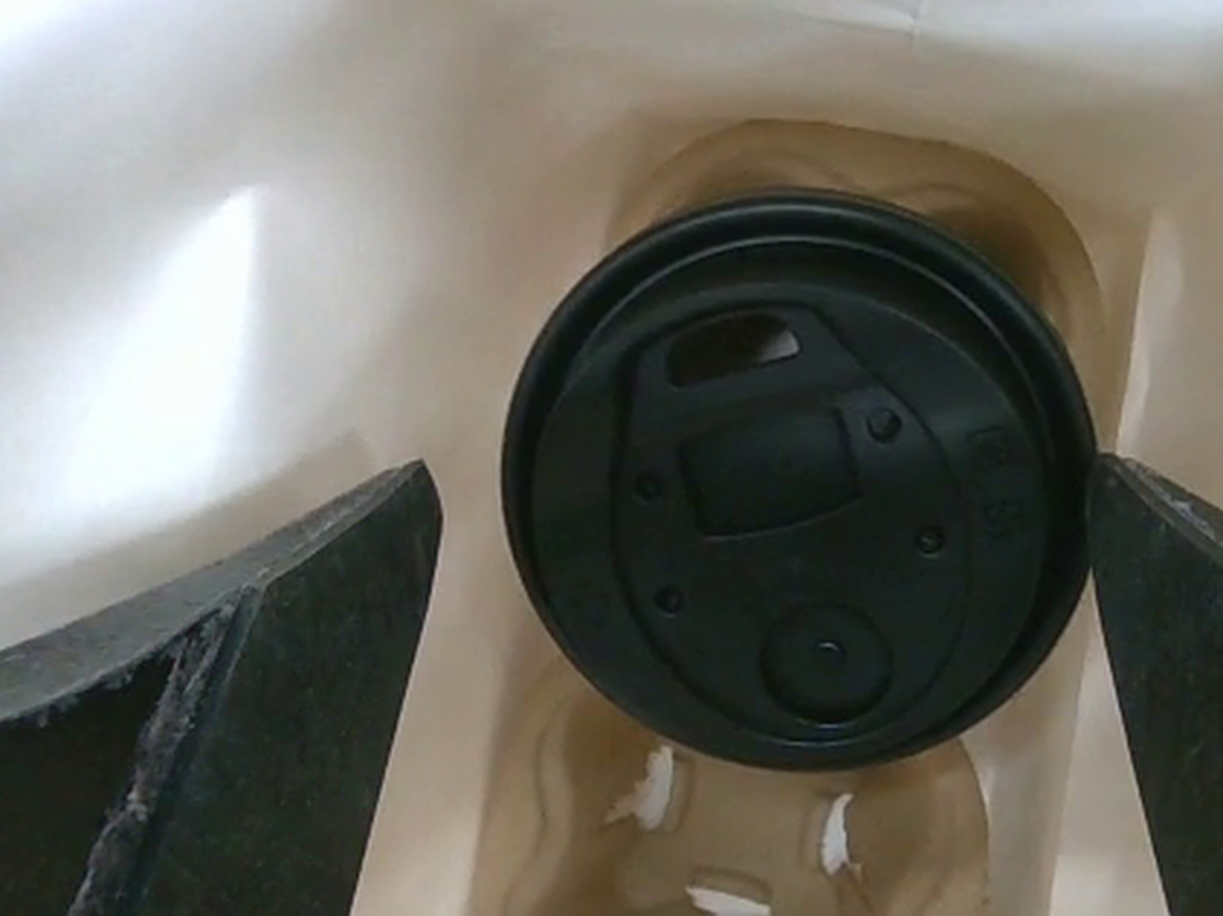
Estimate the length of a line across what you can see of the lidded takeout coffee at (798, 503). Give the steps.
True span ≈ 8.0 cm
Endpoints: (798, 192), (798, 766)
Span in pixels = 766 - 192 = 574 px
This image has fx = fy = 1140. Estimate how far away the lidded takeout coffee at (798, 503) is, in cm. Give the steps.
Depth = focal length × true span / span in pixels = 1140 × 8.0 / 574 = 15.9 cm
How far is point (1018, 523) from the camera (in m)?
0.150
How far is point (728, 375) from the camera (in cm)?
15.1
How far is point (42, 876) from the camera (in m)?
0.069
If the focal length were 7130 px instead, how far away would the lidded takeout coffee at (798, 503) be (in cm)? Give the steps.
Depth = focal length × true span / span in pixels = 7130 × 8.0 / 574 = 99.4 cm
